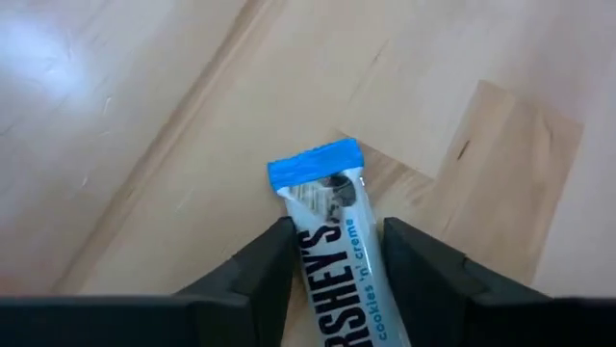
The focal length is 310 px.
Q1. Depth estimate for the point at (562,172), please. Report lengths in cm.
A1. 10.7 cm

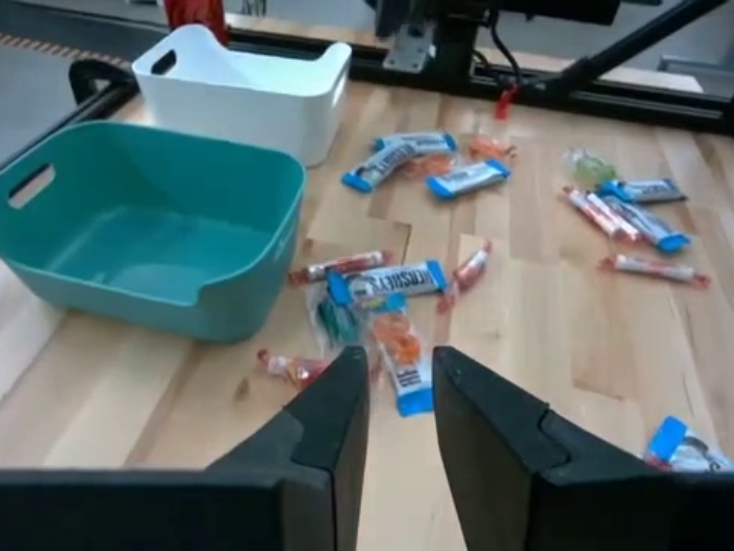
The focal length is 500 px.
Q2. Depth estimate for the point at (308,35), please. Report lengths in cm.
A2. 72.2 cm

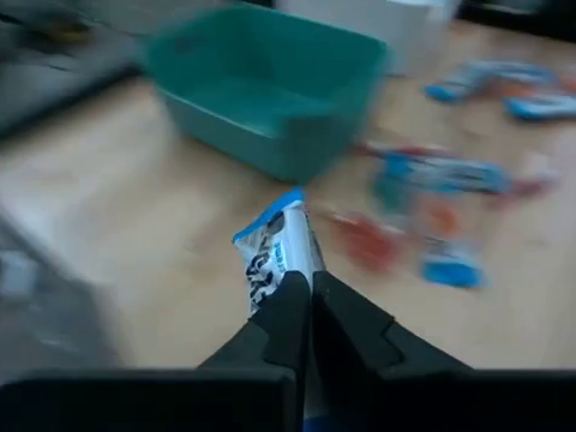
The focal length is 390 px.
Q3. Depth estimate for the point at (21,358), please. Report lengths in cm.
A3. 21.6 cm

